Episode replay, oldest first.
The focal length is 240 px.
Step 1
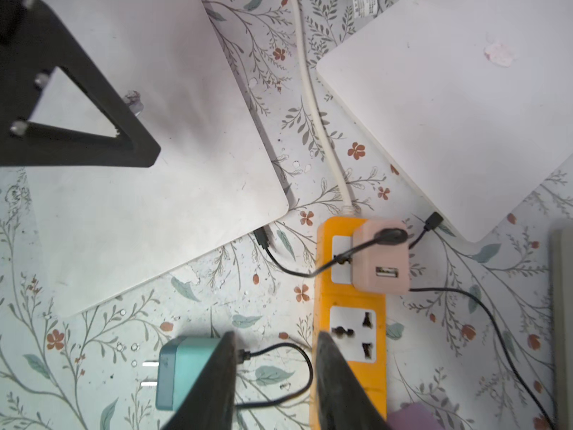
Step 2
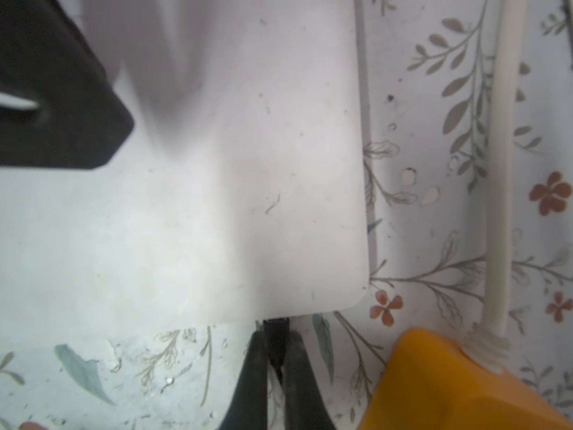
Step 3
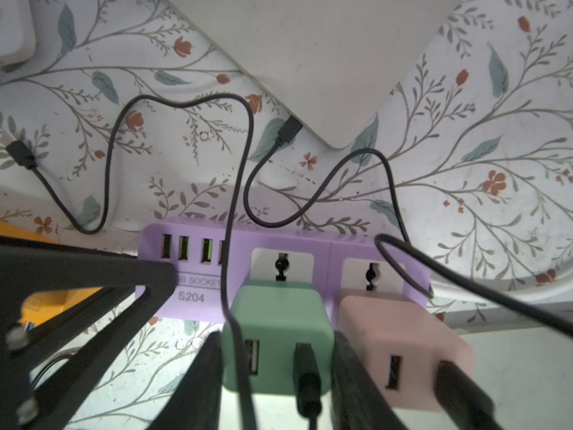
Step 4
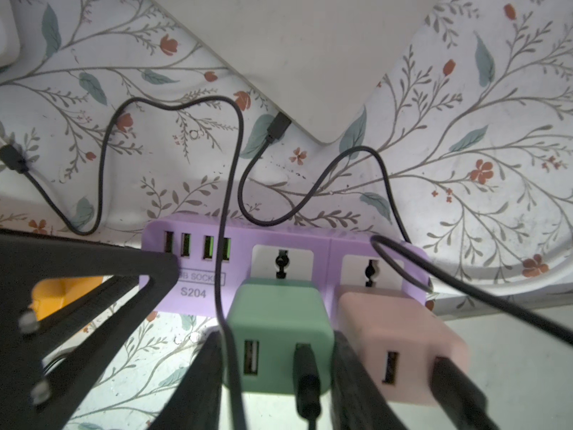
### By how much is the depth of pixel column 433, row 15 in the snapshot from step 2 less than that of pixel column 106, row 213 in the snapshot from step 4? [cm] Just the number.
6.6

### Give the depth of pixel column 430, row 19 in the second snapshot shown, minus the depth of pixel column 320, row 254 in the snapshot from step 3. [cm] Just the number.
-5.0

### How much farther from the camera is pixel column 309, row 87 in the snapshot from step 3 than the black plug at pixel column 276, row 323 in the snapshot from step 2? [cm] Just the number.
5.1

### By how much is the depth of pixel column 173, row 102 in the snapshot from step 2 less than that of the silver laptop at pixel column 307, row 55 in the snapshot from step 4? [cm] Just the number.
7.2

